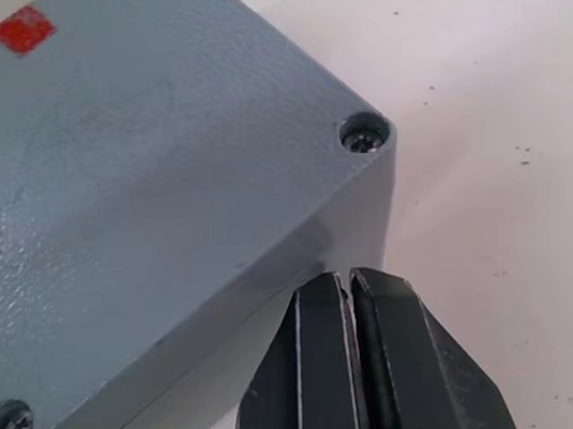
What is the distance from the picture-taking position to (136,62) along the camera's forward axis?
0.099 metres

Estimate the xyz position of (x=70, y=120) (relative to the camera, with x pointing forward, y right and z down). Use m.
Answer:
(0.095, -0.035, -0.015)

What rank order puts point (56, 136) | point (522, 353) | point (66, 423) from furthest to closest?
point (522, 353), point (56, 136), point (66, 423)

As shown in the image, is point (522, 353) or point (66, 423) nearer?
point (66, 423)

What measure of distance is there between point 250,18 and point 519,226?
0.082 metres

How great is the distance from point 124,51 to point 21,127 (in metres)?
0.021

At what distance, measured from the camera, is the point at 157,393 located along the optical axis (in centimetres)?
8.6

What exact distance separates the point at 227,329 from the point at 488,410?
4.0 centimetres

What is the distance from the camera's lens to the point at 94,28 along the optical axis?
0.338 feet

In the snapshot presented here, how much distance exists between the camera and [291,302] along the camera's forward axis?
0.299 ft

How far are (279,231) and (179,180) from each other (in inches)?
0.69

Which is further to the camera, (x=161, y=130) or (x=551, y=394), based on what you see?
(x=551, y=394)

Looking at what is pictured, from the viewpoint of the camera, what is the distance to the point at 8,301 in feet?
0.268

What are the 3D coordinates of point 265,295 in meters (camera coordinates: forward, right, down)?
(0.089, -0.003, 0.013)

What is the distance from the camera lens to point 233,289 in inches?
3.13

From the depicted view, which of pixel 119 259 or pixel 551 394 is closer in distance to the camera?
pixel 119 259

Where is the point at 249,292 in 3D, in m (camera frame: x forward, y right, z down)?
(0.084, -0.005, 0.012)

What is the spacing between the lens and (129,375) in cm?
7.6

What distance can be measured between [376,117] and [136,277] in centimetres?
4.3

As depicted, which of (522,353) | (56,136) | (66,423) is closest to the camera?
(66,423)

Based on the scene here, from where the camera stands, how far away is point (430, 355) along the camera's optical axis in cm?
7.3

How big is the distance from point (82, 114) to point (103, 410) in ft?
0.156

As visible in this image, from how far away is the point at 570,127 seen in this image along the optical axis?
0.152 meters
